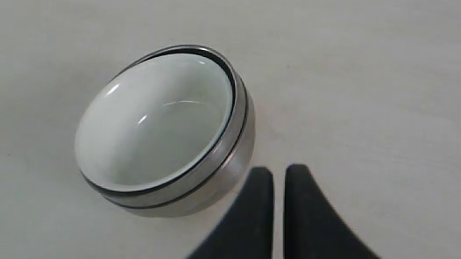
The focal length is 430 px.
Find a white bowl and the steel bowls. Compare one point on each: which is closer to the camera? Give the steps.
White bowl: at (150, 127), depth ≈ 37.3 cm
Steel bowls: at (232, 157), depth ≈ 32.0 cm
Comparison: 32.0 < 37.3
Answer: steel bowls
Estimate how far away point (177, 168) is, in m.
0.36
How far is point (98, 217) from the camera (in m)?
0.39
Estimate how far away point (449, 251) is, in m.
0.29
